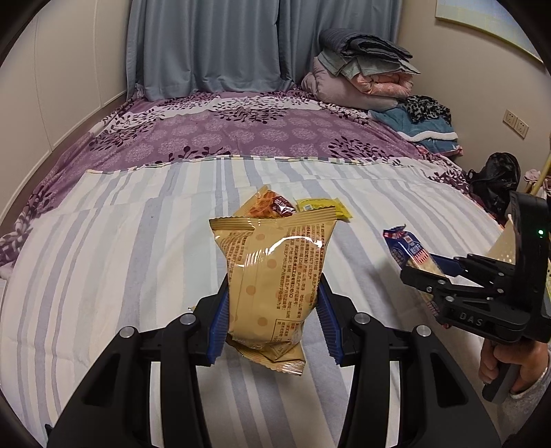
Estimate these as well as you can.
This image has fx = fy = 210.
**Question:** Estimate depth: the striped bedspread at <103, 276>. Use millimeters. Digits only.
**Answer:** 198

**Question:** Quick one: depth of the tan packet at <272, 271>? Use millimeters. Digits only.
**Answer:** 107

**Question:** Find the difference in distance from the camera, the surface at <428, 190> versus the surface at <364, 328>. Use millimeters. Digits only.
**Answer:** 378

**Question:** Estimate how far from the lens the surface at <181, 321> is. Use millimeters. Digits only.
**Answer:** 72

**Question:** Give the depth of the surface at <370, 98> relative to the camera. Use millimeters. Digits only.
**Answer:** 1030

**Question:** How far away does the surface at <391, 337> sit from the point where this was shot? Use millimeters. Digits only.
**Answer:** 66

